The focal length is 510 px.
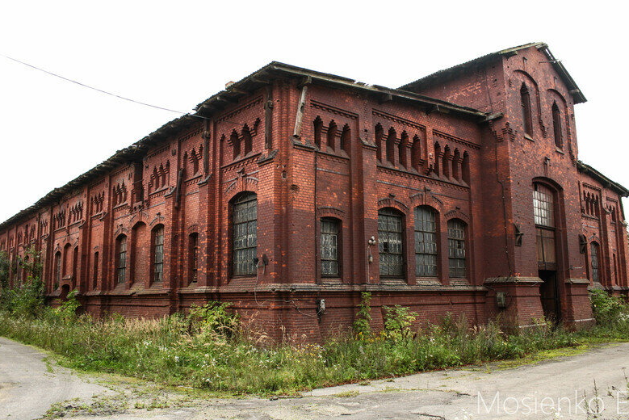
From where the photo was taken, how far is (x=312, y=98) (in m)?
14.0

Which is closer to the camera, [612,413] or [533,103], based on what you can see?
[612,413]

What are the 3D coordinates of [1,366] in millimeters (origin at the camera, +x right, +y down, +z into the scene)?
(-7899, 3938, 12842)

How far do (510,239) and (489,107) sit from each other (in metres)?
4.87

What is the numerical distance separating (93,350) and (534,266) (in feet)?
46.9

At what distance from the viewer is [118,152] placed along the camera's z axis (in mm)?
21017

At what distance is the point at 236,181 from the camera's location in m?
14.8

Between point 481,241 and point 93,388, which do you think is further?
point 481,241

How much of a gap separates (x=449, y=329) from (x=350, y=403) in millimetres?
8123

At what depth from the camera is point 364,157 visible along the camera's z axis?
14.6m

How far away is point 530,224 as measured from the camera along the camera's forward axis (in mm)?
18102

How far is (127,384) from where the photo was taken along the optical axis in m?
10.2

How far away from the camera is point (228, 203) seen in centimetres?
1518

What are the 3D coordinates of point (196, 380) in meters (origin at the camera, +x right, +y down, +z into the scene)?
(-2.34, 3.37, 10.10)

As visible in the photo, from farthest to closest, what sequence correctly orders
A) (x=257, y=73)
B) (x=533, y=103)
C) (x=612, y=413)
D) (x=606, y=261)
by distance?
(x=606, y=261), (x=533, y=103), (x=257, y=73), (x=612, y=413)

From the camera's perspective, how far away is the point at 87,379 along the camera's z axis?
1077 cm

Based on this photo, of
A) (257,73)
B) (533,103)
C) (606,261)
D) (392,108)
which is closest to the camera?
(257,73)

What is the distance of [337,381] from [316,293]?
3.05 meters

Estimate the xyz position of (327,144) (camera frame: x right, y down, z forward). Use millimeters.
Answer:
(368, -1879, 14518)

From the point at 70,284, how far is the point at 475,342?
20437 mm

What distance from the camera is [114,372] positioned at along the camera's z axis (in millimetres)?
11719

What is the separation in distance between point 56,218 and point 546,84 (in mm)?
26902

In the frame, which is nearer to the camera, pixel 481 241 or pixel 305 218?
pixel 305 218
